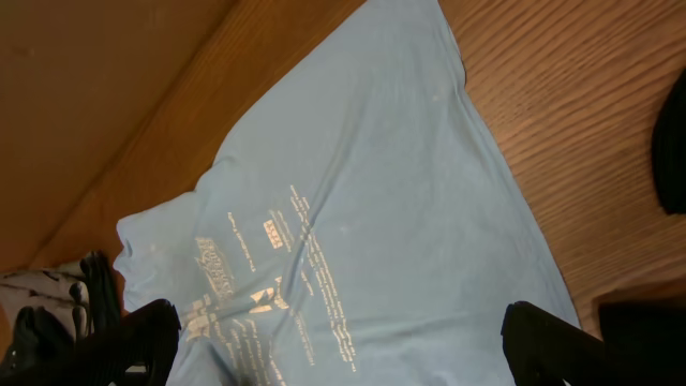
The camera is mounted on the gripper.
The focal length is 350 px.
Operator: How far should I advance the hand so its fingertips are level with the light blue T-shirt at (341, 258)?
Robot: Approximately 295 mm.
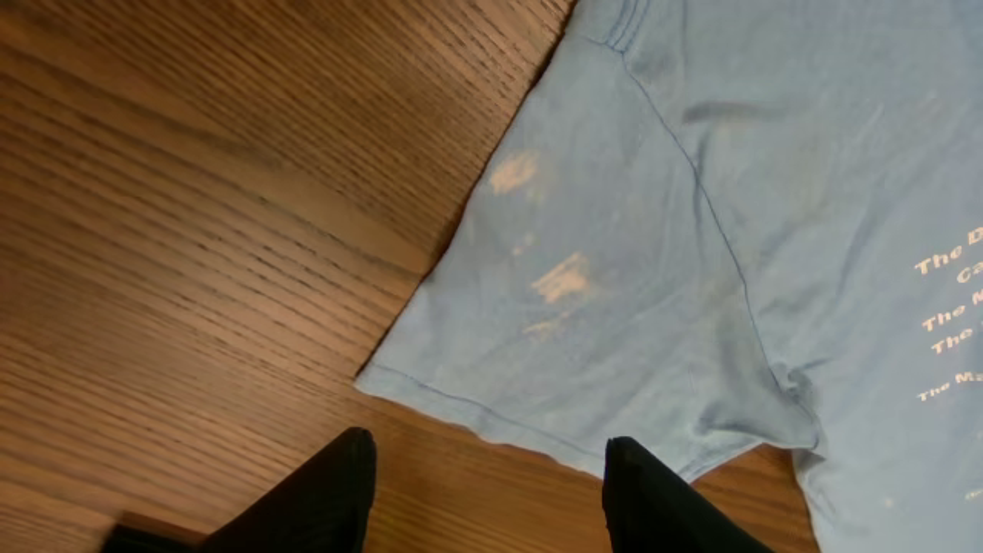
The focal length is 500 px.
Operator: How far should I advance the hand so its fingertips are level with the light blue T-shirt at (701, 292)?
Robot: Approximately 133 mm.
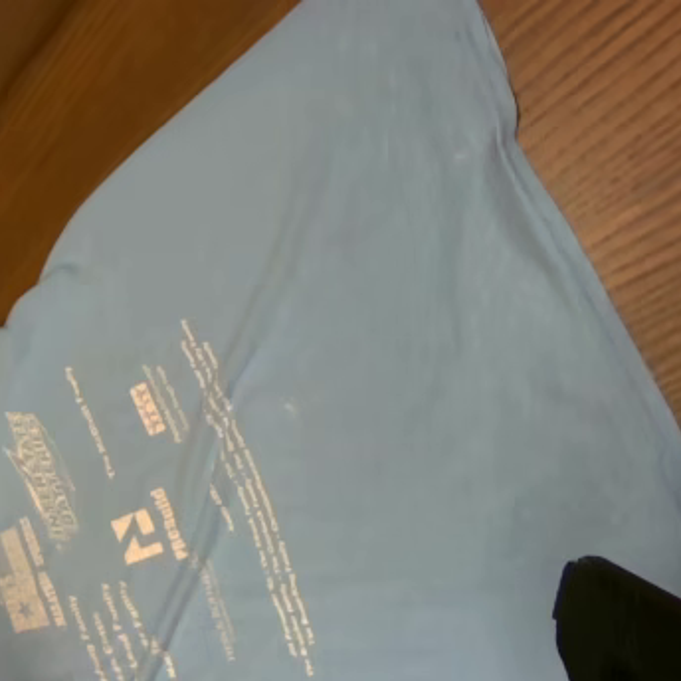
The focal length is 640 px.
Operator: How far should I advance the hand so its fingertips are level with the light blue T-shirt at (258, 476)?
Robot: Approximately 301 mm.
